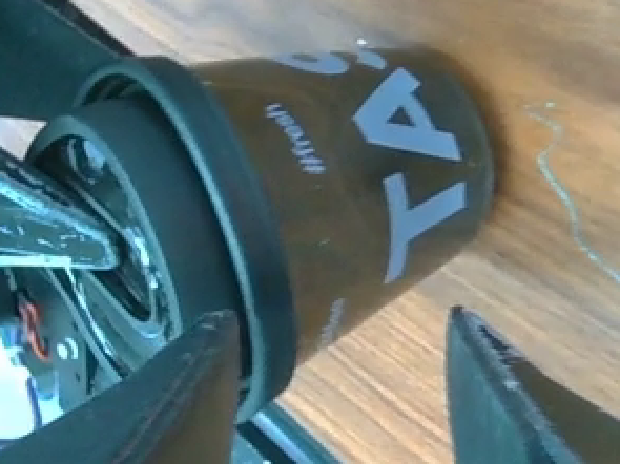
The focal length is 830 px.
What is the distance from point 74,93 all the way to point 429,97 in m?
0.094

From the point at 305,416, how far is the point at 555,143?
0.183m

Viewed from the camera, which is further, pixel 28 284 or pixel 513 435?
pixel 28 284

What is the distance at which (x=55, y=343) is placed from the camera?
1.699 ft

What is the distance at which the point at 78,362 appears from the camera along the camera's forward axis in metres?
0.495

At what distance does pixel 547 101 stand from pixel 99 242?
119mm

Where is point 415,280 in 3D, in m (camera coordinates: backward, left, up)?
(-0.214, -0.027, -0.012)

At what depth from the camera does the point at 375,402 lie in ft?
1.024

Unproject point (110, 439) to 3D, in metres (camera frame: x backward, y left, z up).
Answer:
(-0.086, 0.020, -0.021)

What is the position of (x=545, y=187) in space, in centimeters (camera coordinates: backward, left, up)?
(-22.3, -6.4, 1.2)

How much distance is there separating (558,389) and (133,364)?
117 millimetres

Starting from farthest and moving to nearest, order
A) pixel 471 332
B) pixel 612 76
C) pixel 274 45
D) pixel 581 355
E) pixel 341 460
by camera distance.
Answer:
pixel 341 460, pixel 274 45, pixel 581 355, pixel 612 76, pixel 471 332

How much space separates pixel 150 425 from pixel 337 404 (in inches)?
9.72

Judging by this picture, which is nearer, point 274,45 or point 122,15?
point 274,45

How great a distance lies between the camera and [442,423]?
0.287m

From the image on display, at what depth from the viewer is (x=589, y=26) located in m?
0.199

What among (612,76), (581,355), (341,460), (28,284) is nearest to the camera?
(612,76)

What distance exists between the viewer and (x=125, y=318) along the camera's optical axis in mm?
196

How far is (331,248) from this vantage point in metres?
0.179

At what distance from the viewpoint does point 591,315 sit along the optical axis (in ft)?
0.738

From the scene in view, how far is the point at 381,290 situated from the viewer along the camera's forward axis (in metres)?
0.198

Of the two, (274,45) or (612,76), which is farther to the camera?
(274,45)

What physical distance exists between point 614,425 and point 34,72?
18.0 centimetres
